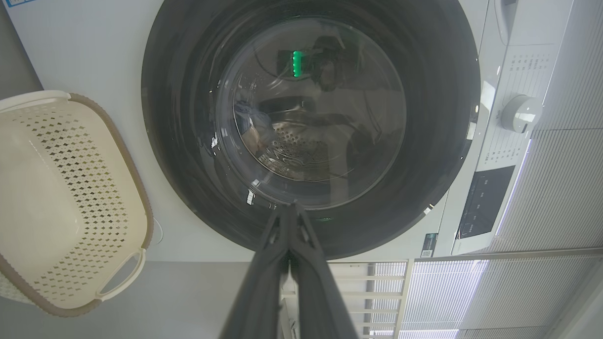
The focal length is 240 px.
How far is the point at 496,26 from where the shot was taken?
13.00 inches

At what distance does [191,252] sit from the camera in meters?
0.537

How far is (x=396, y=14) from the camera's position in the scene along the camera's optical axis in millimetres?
304

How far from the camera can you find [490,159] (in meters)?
0.410

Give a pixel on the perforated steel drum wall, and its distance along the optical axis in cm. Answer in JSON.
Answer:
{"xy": [295, 143], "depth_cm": 41.3}

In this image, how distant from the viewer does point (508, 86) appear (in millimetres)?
360

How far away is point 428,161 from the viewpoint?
0.370m

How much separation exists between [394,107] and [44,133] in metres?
0.587

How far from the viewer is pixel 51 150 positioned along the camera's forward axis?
16.12 inches

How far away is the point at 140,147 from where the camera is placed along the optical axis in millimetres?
430

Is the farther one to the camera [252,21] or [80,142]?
[80,142]

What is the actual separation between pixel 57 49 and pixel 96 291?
1.288 ft

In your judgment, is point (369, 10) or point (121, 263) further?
point (121, 263)

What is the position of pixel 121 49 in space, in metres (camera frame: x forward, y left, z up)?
(0.364, 0.274, 0.184)

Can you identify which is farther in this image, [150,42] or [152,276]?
[152,276]

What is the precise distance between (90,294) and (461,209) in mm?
649

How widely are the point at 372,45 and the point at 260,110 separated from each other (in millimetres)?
187

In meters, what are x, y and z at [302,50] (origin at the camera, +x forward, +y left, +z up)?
(0.353, -0.002, 0.169)
